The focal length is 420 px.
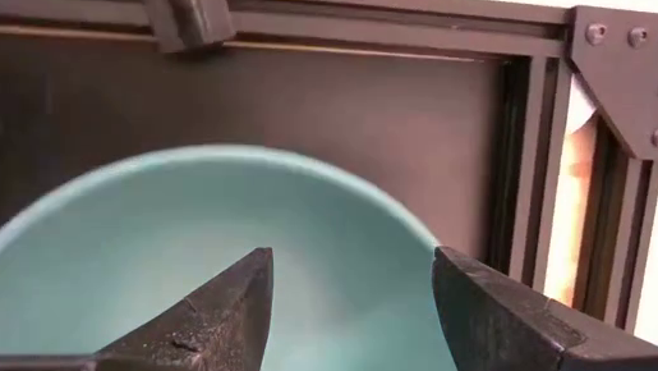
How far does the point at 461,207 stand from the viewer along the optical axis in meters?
0.196

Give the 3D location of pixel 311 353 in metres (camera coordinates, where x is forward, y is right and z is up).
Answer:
(0.186, -0.008, -0.077)

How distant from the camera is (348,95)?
0.178m

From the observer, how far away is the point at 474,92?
0.620 ft

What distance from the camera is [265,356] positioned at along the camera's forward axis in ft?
0.603

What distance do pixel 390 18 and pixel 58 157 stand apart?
142 millimetres

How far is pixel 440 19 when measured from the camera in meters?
0.171

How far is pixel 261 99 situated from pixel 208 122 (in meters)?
0.023

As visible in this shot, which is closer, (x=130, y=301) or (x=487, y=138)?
(x=130, y=301)

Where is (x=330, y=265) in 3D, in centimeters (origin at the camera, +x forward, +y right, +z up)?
(17.7, 0.1, -3.4)

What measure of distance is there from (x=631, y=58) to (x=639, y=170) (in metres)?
0.052

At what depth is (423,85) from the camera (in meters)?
0.184

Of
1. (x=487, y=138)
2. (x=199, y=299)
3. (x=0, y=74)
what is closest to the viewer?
(x=199, y=299)

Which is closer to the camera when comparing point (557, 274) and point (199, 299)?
point (199, 299)

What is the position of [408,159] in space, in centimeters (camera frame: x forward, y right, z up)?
(18.7, 3.5, 1.2)

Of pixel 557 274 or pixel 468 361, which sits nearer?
pixel 468 361

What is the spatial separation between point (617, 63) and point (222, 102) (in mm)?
169

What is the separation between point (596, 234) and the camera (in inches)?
8.14

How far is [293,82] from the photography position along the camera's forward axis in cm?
17.4

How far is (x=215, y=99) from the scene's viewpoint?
16.9cm

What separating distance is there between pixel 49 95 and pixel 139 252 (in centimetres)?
6.9

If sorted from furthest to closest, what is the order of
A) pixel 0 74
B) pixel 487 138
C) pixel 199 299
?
pixel 487 138 → pixel 0 74 → pixel 199 299
